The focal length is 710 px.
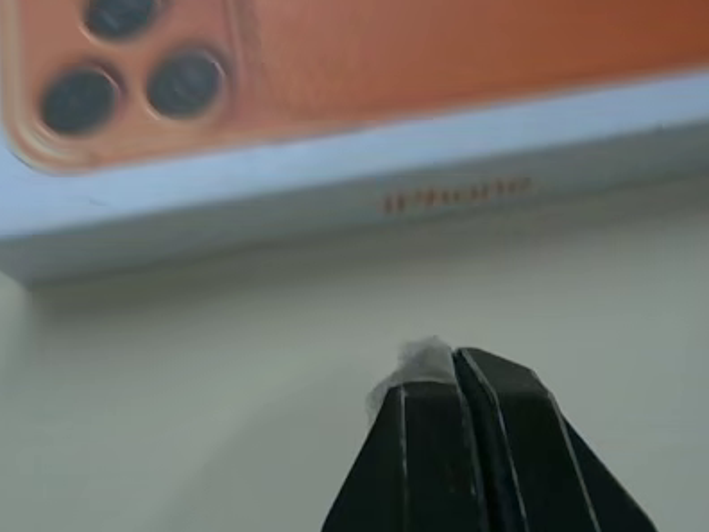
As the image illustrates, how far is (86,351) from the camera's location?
0.129 metres

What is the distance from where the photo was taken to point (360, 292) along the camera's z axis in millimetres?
130

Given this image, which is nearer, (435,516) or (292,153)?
(435,516)

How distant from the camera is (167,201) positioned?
0.393ft

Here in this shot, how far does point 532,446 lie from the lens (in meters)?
0.067

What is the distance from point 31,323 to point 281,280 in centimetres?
4.7

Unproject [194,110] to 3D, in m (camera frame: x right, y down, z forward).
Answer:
(-0.027, -0.026, 0.122)

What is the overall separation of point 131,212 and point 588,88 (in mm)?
81

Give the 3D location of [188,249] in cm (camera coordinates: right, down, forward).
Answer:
(-3.1, -0.3, 13.3)

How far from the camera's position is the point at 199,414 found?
0.124m

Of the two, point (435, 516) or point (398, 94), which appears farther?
point (398, 94)

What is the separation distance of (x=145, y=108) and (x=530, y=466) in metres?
0.090

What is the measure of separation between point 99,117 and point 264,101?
0.092 ft

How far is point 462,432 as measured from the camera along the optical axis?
0.232ft

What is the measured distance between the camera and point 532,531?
5.9cm

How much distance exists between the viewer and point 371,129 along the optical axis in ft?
0.400

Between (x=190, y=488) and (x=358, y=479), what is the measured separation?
62 millimetres

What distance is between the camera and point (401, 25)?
0.415 feet

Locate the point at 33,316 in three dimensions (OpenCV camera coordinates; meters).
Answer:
(-0.060, 0.009, 0.131)

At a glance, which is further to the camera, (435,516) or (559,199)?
(559,199)

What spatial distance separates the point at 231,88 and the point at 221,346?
0.045 m
